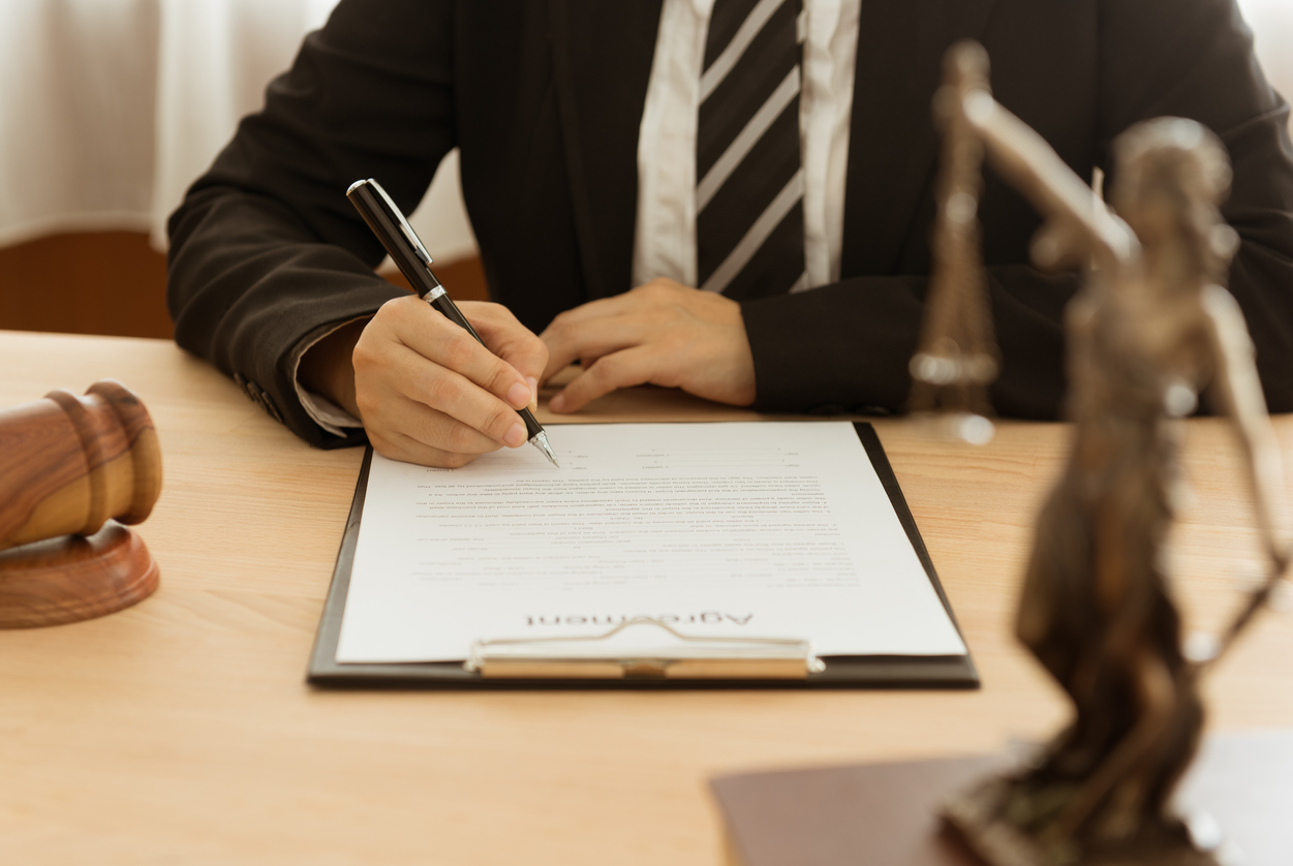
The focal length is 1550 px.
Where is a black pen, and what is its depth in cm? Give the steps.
Position in the image: (421, 273)
Edge pixels: (356, 182), (560, 464)
Apparent span = √((560 - 356)² + (464 - 182)²) = 348 px
Real span ≈ 14.9 cm
Depth = focal length · real span / apparent span = 1550 · 14.9 / 348 = 66.4 cm
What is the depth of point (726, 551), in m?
0.570
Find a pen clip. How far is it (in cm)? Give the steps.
Position in the image: (398, 220)
Edge pixels: (366, 180), (431, 263)
Apparent span = √((431 - 366)² + (263 - 180)²) = 105 px
Real span ≈ 4.5 cm
Depth = focal length · real span / apparent span = 1550 · 4.5 / 105 = 66.4 cm
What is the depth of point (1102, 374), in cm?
36.9
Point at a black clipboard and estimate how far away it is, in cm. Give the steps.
Position in the image: (472, 680)
Edge pixels: (317, 639), (958, 628)
Apparent span = √((958 - 317)² + (639 - 628)²) = 641 px
Real span ≈ 20.9 cm
Depth = focal length · real span / apparent span = 1550 · 20.9 / 641 = 50.5 cm
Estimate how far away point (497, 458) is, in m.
0.667
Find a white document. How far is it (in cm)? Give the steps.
Position in the image: (642, 546)
Edge pixels: (357, 551), (905, 540)
Apparent span = √((905 - 357)² + (551 - 540)²) = 548 px
Real span ≈ 20.3 cm
Depth = focal length · real span / apparent span = 1550 · 20.3 / 548 = 57.4 cm
